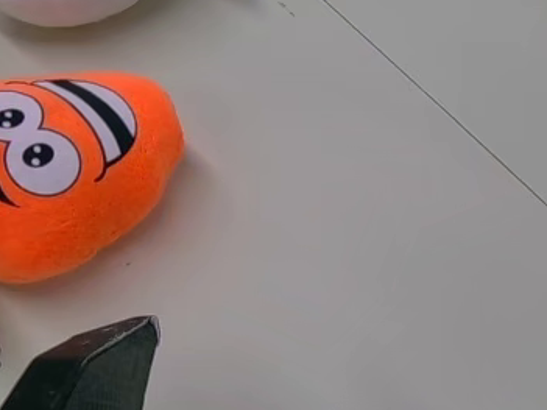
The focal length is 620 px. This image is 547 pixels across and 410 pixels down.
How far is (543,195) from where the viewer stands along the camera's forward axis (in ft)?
0.941

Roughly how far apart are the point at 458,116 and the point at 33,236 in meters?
0.206

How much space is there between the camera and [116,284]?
8.54 inches

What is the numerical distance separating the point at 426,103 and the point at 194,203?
0.430 ft

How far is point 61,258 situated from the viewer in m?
0.195

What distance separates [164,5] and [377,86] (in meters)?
0.107

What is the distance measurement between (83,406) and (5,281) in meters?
0.139

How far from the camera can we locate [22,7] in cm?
25.3

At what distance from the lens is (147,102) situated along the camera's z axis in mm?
220

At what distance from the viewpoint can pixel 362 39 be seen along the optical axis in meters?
0.316

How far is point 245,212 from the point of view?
0.802ft

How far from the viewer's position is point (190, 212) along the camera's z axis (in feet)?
0.781

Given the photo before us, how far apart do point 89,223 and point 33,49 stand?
108 millimetres

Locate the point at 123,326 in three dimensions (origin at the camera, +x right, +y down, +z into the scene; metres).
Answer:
(-0.023, 0.019, 0.095)

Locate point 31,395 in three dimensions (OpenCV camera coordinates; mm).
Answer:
(-27, 22, 70)

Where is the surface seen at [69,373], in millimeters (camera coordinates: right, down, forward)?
(-24, 20, 73)

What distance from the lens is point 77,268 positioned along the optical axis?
21.7 centimetres
